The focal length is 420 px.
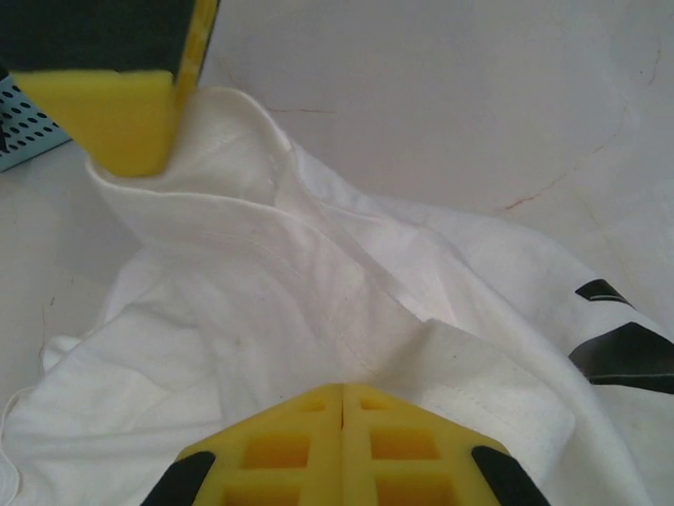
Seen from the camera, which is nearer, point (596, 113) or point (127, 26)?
point (127, 26)

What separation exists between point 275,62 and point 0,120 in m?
0.294

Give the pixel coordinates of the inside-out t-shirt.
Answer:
(306, 286)

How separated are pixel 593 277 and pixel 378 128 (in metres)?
0.152

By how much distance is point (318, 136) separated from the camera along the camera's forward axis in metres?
0.280

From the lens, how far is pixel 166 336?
0.215 metres

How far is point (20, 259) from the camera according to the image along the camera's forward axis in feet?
1.268

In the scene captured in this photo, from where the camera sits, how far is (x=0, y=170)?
1.592ft

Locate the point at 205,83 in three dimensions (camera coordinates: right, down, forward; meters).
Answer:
(-0.119, -0.153, 0.373)

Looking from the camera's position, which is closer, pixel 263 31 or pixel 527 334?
pixel 527 334

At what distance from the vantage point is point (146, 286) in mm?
246

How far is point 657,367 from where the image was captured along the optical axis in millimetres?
126

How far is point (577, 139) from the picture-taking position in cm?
19.9

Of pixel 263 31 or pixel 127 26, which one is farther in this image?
pixel 263 31

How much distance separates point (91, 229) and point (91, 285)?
6.1 cm

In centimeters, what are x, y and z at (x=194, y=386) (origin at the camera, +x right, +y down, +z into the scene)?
(-7.1, 6.6, 20.4)

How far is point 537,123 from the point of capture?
213mm

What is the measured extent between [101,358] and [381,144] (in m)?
0.200
